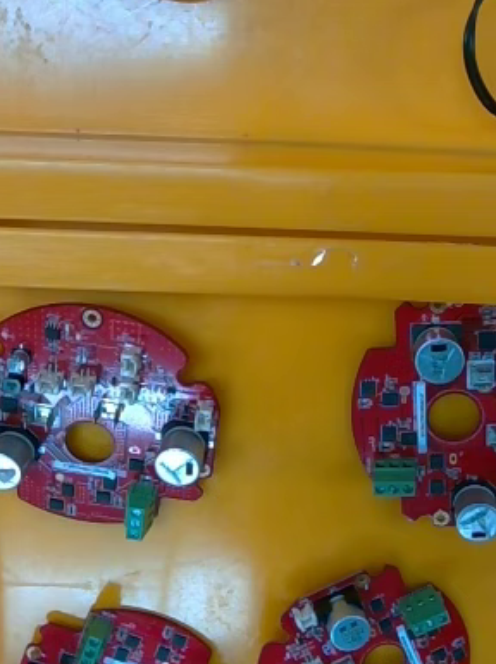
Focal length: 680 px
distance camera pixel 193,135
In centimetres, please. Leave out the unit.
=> 22.5
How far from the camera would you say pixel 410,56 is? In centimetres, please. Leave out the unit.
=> 21.6
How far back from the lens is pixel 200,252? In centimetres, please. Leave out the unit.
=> 17.1
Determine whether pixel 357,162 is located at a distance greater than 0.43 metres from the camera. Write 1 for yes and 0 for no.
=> 0
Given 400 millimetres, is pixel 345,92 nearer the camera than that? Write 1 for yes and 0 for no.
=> 1
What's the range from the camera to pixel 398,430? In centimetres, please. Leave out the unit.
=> 24.5
